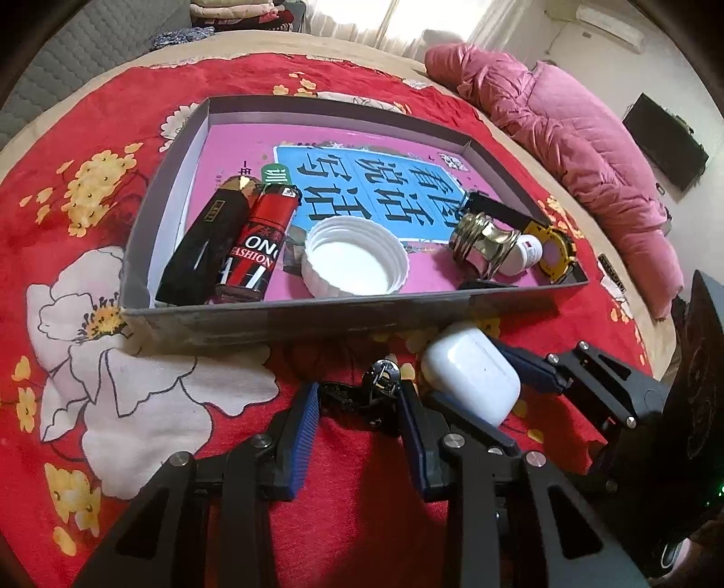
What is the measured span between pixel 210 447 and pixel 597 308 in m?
0.357

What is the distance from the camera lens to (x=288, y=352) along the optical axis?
4.64 inches

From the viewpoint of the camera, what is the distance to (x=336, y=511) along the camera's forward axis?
0.087 metres

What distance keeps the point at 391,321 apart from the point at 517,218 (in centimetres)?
16.9

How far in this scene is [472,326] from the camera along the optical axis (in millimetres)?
146

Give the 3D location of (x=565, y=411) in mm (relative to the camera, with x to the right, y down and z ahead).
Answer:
(143, 66, 145)

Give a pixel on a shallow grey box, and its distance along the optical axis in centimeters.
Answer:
(290, 324), 9.9 centimeters

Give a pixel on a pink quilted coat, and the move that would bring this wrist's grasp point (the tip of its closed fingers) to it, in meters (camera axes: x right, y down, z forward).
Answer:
(566, 145), offset (0.563, -0.499, 0.354)

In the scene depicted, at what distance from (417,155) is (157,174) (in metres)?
0.238

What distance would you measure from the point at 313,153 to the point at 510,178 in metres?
0.207

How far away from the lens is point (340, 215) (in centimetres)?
16.1

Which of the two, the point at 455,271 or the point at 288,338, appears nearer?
the point at 288,338

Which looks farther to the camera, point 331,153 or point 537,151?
point 537,151

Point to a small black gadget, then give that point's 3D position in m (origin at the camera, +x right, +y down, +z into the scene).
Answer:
(371, 394), at (0.005, 0.033, 0.114)

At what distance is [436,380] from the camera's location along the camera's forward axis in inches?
5.06

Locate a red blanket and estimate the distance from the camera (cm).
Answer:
(150, 407), 7.6 cm

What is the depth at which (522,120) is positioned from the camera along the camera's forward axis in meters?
0.547

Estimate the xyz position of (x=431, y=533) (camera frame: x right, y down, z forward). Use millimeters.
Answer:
(31, 92, 88)

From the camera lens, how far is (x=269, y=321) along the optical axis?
93 millimetres

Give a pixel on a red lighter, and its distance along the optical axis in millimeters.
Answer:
[260, 244], 119 millimeters

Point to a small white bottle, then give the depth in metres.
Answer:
(523, 253), 0.160 metres

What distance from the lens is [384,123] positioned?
0.788 feet

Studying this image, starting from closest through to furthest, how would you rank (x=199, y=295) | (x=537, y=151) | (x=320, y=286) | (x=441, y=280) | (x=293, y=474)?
(x=293, y=474) < (x=199, y=295) < (x=320, y=286) < (x=441, y=280) < (x=537, y=151)
